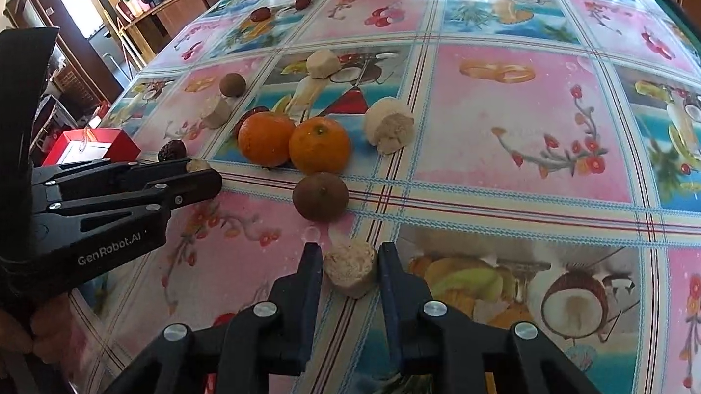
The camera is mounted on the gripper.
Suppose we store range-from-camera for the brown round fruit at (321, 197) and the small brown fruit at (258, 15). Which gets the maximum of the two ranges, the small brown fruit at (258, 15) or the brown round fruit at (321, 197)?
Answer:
the small brown fruit
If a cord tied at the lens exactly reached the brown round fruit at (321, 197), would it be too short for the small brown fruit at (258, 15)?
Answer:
yes
